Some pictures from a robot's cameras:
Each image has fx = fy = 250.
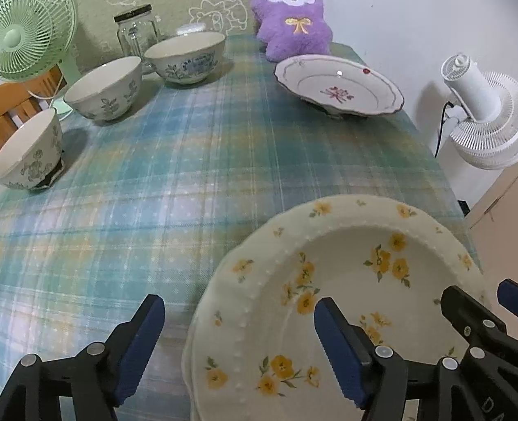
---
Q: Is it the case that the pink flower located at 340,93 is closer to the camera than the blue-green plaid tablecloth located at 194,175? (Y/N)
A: N
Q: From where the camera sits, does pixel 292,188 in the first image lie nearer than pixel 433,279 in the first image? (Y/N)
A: N
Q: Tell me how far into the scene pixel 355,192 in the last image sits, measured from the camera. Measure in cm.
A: about 22.5 cm
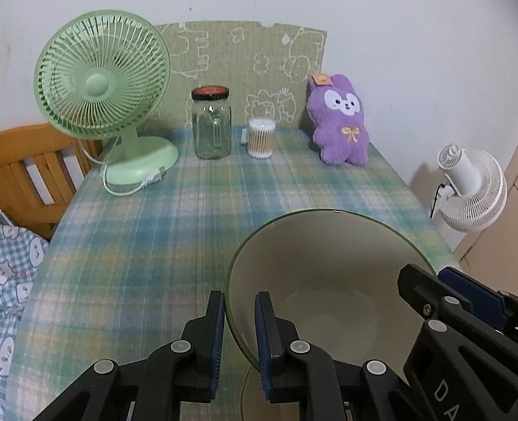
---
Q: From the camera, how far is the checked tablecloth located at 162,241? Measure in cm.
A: about 33.7 cm
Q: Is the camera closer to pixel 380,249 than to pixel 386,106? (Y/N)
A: Y
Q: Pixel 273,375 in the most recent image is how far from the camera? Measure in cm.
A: about 6.6 cm
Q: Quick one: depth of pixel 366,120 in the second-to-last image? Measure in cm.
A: about 29.1 cm
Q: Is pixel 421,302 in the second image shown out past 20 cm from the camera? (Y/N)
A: N
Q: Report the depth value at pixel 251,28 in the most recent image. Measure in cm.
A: about 44.7 cm
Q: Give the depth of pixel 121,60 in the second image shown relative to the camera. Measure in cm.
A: about 25.8 cm
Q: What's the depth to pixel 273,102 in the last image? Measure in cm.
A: about 58.0 cm
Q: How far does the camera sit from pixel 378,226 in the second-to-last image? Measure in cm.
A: about 15.8 cm
